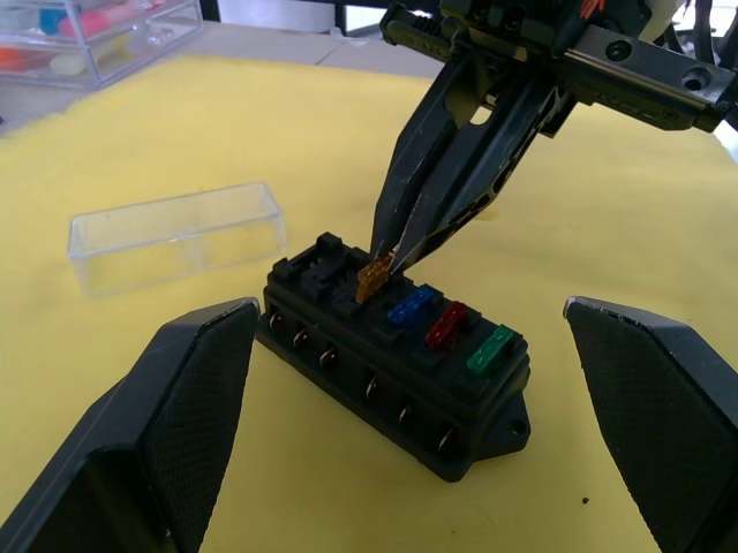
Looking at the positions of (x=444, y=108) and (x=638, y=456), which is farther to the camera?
(x=444, y=108)

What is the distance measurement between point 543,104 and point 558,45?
0.056 feet

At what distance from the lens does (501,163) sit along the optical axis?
0.130 meters

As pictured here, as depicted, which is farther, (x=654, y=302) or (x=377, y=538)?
(x=654, y=302)

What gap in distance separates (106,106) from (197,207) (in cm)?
22.6

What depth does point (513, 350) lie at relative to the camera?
0.134m

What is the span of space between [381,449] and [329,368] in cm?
3.1

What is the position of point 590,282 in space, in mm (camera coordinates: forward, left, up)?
(201, -100, -6)

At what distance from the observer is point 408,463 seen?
0.135 meters

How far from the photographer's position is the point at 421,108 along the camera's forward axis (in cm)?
14.3

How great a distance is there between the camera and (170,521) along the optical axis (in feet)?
0.203

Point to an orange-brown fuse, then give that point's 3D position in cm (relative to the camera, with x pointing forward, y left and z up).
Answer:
[371, 281], at (14.4, -0.1, -0.4)

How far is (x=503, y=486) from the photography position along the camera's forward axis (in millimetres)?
129

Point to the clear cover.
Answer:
(174,229)

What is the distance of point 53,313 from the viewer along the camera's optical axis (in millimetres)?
179

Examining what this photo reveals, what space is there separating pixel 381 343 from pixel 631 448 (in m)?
0.072

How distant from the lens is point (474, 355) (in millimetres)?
129

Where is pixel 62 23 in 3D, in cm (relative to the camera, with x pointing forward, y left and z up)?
(41.3, 28.2, 22.6)

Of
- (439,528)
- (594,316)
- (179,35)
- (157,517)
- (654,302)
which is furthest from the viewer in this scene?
(179,35)
